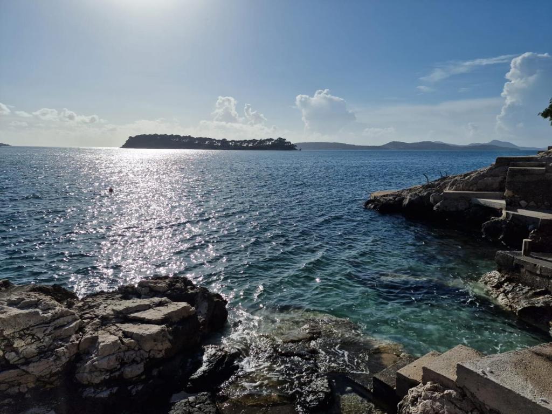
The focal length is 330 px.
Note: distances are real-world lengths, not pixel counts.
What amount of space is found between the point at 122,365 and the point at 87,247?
50.0 ft

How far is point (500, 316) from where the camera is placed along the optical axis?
1293cm

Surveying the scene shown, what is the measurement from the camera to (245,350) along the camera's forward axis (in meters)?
10.8

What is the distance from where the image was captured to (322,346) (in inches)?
428

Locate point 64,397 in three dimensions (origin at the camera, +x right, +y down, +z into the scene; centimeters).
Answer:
(-508, 458, 786)

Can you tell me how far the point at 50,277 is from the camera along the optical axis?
16594 mm

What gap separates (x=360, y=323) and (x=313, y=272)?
5317mm

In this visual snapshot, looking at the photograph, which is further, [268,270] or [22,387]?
[268,270]

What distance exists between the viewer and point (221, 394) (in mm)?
8758

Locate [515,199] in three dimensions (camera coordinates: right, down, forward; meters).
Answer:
(16.70, -0.51, 22.88)

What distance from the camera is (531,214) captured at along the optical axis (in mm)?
20609

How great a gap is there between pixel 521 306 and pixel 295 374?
32.3 ft

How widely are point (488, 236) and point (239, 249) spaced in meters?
17.7

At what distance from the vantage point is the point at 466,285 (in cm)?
1580

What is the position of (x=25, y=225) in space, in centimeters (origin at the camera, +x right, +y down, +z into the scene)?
(-1950, 140, 2545)

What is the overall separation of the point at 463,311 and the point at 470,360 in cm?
776

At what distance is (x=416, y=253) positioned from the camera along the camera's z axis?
21.0m

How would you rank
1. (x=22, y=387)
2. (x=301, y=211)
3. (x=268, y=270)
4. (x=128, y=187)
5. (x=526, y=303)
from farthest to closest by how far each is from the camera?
(x=128, y=187) → (x=301, y=211) → (x=268, y=270) → (x=526, y=303) → (x=22, y=387)

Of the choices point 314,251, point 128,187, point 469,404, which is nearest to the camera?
point 469,404

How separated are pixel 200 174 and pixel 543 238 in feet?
205

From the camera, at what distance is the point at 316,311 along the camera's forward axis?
44.3 feet

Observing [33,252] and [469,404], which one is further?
[33,252]

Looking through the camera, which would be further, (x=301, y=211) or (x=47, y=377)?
(x=301, y=211)
